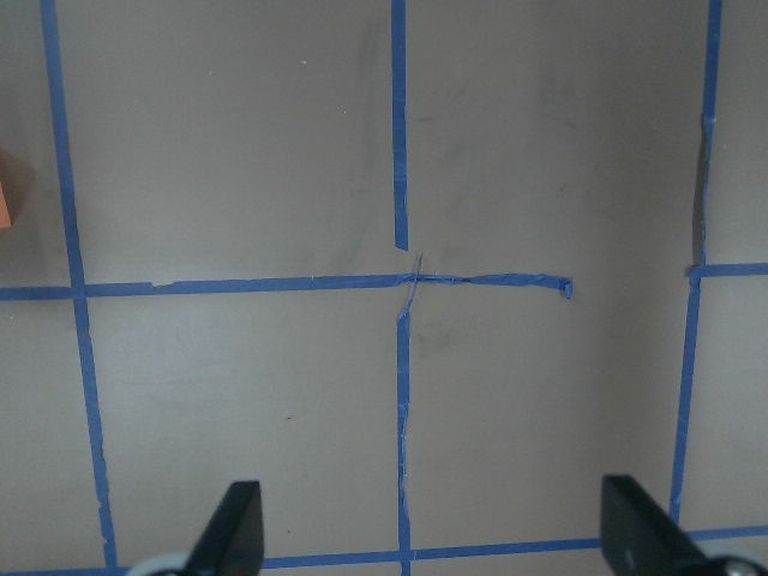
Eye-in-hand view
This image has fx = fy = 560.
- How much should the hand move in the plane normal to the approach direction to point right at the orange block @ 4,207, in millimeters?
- left 289 mm, up 92 mm
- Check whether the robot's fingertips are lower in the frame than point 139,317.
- yes
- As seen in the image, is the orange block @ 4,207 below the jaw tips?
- no
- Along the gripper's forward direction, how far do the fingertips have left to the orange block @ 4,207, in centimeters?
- 25 cm
